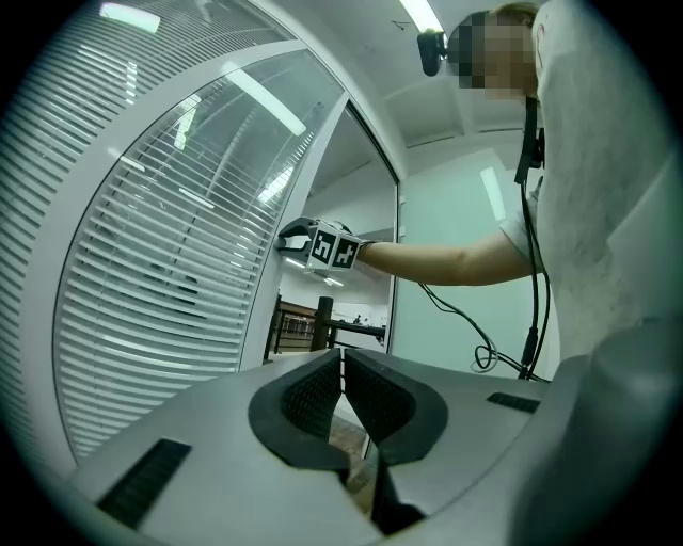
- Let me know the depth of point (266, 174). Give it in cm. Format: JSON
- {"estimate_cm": 38.0}
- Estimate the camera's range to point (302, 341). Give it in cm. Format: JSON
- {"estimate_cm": 390.4}
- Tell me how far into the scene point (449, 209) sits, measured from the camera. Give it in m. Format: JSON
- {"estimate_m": 0.951}
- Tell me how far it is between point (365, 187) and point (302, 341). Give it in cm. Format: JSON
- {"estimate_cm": 375.4}
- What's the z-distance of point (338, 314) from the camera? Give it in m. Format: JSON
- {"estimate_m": 4.353}
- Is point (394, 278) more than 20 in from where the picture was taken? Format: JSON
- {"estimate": true}
